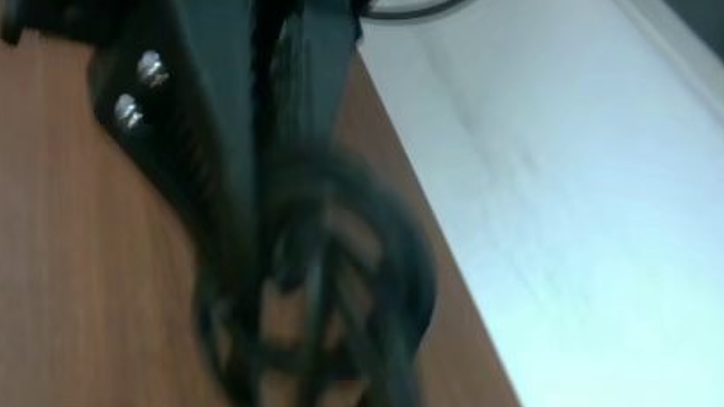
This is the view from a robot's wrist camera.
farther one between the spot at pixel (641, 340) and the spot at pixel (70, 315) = The spot at pixel (641, 340).
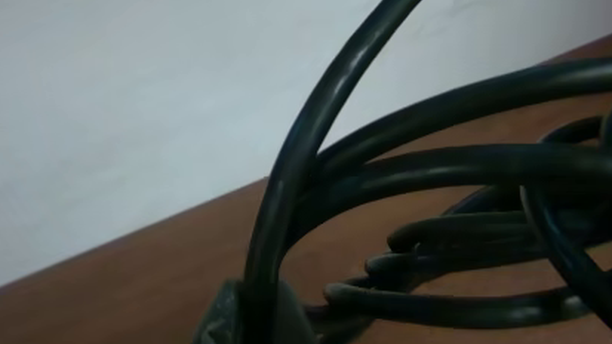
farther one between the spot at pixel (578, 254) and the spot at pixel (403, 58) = The spot at pixel (403, 58).
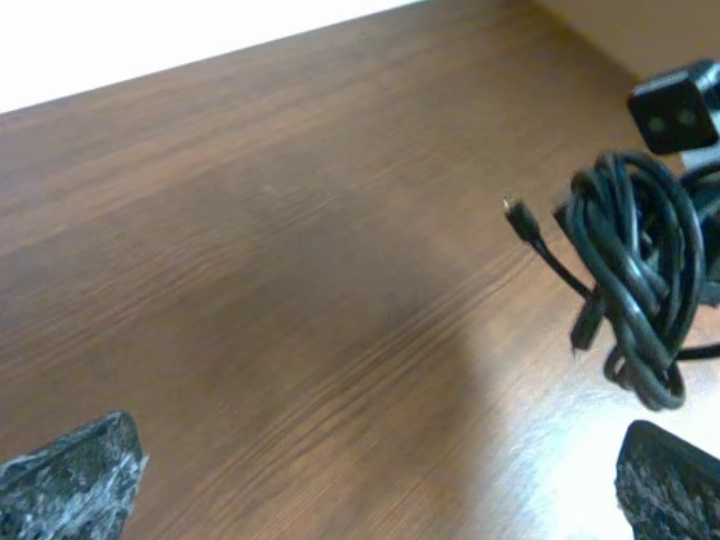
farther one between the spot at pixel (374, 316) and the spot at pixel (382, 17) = The spot at pixel (382, 17).
